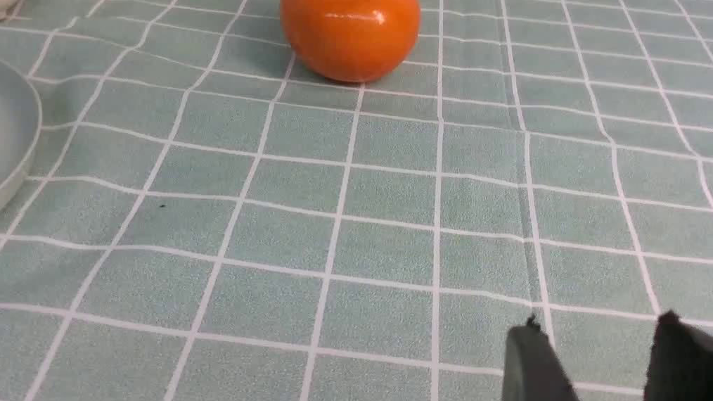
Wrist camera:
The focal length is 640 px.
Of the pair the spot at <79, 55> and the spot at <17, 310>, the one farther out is the spot at <79, 55>.
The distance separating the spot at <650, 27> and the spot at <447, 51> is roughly 16.3cm.
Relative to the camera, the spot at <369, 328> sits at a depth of 25.5cm.
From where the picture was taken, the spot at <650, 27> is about 47.6cm away.
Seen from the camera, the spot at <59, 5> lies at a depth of 43.6cm.
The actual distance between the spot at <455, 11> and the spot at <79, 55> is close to 26.2cm.
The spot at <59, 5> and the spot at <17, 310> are 26.5cm apart.
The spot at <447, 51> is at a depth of 43.3cm.
